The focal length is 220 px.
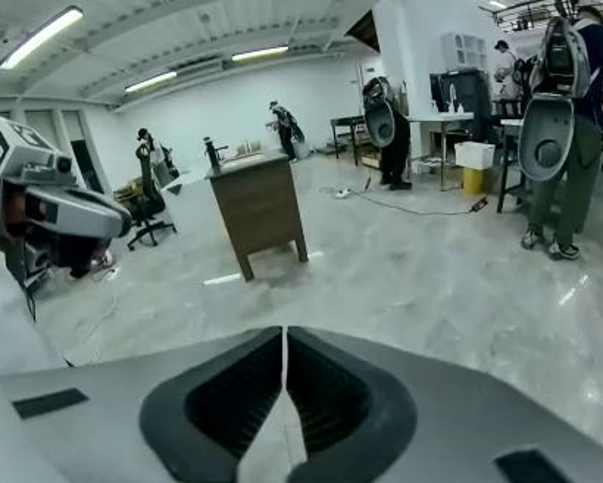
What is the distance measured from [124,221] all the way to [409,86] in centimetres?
321.9

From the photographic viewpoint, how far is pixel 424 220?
1743 millimetres

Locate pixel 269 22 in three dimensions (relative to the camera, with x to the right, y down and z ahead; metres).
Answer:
(-0.469, -3.516, 2.581)

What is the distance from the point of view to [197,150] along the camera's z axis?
418.6cm

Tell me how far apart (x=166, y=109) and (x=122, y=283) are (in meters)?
3.873

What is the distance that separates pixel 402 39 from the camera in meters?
2.000

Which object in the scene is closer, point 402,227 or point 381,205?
point 402,227

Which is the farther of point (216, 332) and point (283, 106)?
point (283, 106)

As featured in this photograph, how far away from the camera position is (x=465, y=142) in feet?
6.195

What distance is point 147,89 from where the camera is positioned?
3314mm

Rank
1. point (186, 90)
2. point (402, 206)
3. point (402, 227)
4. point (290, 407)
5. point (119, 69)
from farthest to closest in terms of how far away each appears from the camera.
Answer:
1. point (186, 90)
2. point (119, 69)
3. point (402, 206)
4. point (402, 227)
5. point (290, 407)

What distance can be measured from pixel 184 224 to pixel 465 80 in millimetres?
3754

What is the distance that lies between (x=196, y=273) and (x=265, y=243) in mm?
675

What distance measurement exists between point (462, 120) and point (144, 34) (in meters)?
4.226

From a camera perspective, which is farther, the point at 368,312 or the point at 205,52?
the point at 205,52

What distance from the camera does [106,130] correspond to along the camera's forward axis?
10.312 feet

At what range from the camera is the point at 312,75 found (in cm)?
400.3

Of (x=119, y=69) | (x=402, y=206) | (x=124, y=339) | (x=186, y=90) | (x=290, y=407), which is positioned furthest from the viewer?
(x=186, y=90)

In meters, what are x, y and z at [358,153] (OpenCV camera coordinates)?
(1.075, -1.611, 3.888)

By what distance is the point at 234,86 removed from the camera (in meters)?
3.770

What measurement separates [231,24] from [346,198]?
323.4 centimetres

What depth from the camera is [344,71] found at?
4071 millimetres

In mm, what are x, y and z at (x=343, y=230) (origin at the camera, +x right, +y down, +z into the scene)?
(352, -89, 1854)
